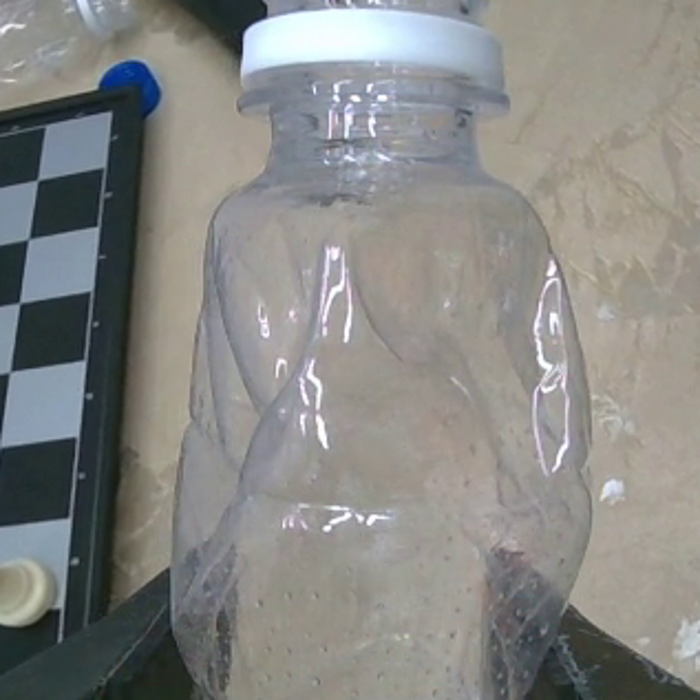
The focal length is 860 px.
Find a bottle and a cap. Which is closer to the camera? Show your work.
Bottle: pixel (380, 522), depth ≈ 8.5 cm
Cap: pixel (131, 73), depth ≈ 44.2 cm
Depths: 8.5 < 44.2
Closer to the camera: bottle
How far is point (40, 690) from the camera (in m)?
0.087
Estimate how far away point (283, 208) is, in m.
0.090
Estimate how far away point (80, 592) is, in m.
0.323
